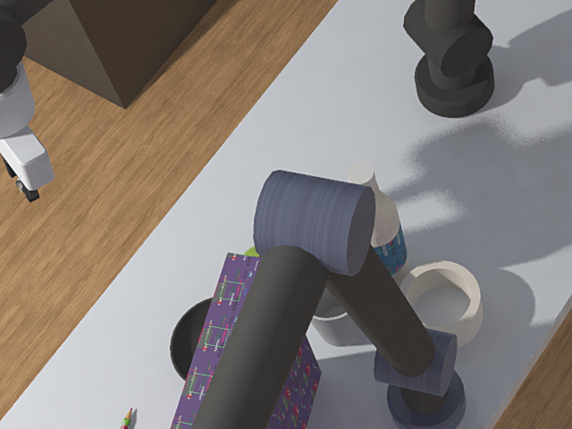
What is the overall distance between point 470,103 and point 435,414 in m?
0.431

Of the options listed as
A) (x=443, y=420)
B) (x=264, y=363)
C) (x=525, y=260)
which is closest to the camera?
(x=264, y=363)

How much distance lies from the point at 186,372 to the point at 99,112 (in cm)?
116.3

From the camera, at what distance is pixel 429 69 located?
1.724m

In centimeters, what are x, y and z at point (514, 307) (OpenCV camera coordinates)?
(27.3, 11.2, 158.8)

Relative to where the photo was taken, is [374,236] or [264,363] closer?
[264,363]

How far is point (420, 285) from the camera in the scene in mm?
1601

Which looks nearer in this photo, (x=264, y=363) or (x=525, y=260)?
(x=264, y=363)

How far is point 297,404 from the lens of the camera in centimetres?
150.7

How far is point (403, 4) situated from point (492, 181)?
319 millimetres

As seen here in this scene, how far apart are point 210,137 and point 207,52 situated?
0.688 ft

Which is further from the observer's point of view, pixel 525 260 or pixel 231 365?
pixel 525 260

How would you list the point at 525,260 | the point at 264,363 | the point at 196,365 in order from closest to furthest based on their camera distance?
the point at 264,363, the point at 196,365, the point at 525,260

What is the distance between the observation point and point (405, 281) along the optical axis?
1.579m

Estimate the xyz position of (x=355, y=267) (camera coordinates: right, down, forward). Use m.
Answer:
(0.052, 0.040, 0.992)

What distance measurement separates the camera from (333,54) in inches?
72.14

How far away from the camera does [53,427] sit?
63.95 inches

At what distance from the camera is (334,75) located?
181.3cm

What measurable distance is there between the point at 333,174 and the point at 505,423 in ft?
2.190

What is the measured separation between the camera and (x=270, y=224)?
977mm

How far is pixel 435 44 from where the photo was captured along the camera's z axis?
1629mm

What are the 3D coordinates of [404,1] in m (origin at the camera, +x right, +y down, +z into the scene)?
(0.166, -0.298, 1.855)

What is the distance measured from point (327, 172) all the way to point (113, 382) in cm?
38.7
